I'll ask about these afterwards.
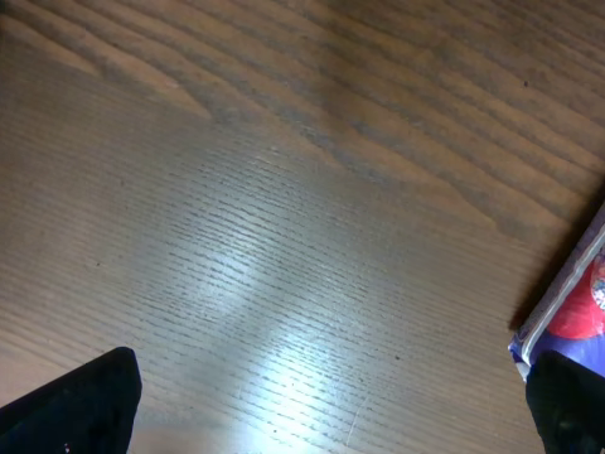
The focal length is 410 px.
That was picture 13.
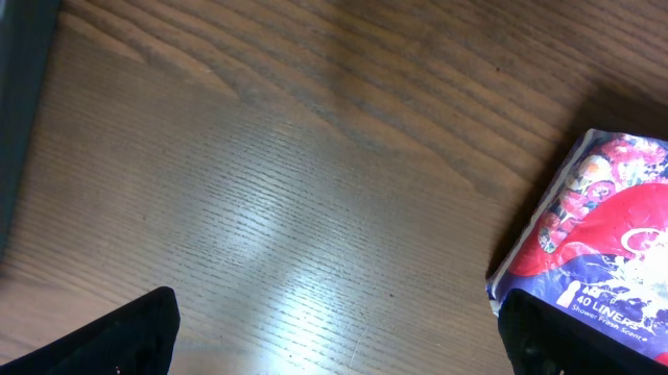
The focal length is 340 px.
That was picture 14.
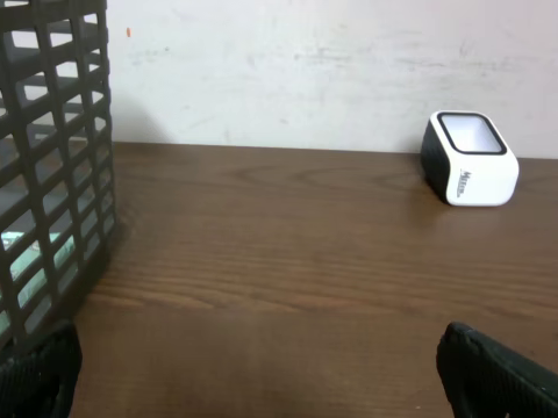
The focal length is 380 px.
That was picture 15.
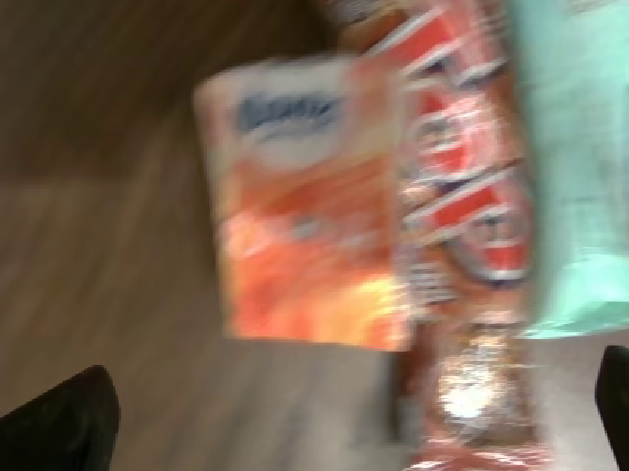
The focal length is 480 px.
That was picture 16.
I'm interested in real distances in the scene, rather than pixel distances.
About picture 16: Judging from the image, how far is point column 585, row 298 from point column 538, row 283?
14 millimeters
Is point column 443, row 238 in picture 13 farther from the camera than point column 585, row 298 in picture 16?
yes
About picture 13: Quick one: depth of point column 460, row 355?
238 millimeters
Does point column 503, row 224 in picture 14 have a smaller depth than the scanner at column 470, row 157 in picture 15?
yes
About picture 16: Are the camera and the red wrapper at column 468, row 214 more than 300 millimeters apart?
no
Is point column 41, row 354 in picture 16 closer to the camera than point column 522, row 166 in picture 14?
yes
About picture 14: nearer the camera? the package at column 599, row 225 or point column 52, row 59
the package at column 599, row 225
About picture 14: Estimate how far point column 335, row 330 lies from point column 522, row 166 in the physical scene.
176 millimeters
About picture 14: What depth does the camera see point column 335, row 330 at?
256 millimeters
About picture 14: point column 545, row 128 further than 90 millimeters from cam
yes
